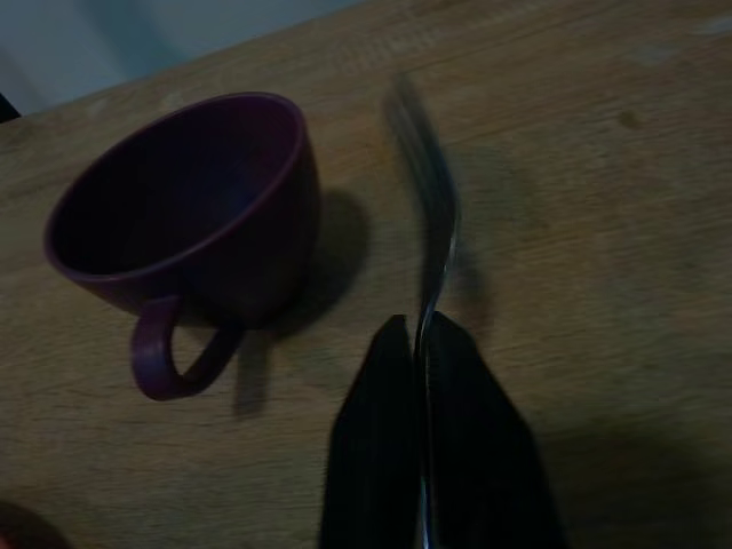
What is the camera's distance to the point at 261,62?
0.393 m

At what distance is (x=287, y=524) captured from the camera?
14.0 cm

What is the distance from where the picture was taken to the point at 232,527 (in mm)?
144

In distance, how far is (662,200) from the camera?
171 millimetres

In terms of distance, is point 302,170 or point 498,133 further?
point 498,133

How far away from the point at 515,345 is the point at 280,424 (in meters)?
0.085

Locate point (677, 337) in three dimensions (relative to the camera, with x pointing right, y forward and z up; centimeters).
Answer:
(9.5, 13.9, -2.1)

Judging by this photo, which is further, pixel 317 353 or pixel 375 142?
pixel 375 142

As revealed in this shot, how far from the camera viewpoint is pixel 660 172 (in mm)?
180

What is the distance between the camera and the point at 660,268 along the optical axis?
0.508 feet

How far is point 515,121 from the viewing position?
0.747ft

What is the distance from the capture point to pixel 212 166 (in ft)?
0.675

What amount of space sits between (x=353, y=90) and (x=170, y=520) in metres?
0.256

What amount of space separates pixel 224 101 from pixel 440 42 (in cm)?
18.1

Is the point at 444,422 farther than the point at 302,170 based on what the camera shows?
No

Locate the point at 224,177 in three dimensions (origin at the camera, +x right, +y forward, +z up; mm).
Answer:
(-63, 206, 40)

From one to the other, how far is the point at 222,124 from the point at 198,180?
0.091 feet
